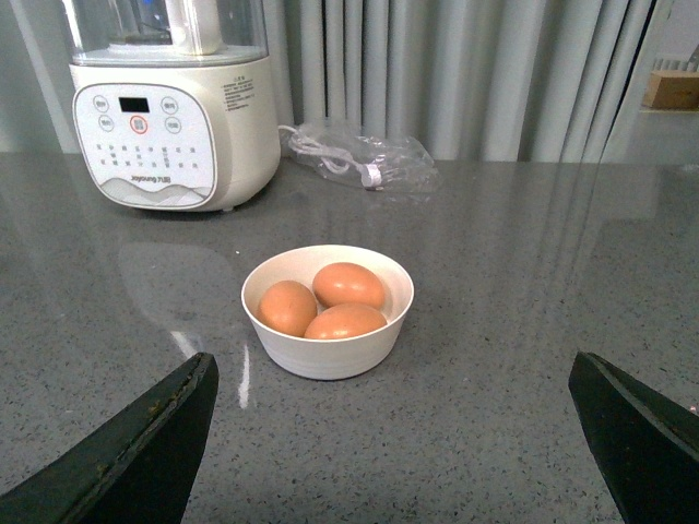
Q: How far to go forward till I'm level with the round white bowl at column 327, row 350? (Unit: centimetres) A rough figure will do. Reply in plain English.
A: The fingertips would draw level with the round white bowl at column 327, row 350 after a forward move of 12 centimetres.
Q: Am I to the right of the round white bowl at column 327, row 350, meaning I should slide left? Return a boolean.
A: True
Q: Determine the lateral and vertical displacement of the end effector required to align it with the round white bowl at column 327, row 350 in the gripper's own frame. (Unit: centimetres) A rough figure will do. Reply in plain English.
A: To center the round white bowl at column 327, row 350 on the tool axis, the gripper moves 2 centimetres to the left and 10 centimetres down.
